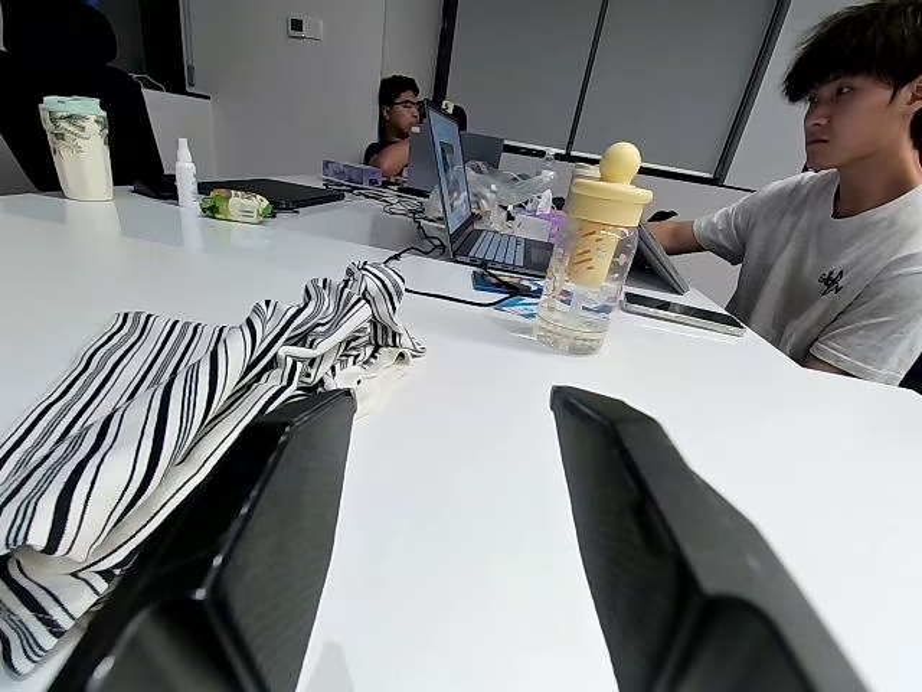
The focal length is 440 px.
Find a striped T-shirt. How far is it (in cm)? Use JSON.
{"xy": [160, 389], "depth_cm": 26.4}
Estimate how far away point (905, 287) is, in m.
0.667
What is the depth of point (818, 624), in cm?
4.7
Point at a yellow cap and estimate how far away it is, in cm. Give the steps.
Pixel: (607, 202)
Opposite edges: (605, 224), (621, 144)
Size in pixels = √((621 - 605)² + (224 - 144)²) = 82 px
Real size ≈ 7.0 cm
Depth = focal length × real size / size in pixels = 440 × 7.0 / 82 = 37.6 cm
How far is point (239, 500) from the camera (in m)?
0.059
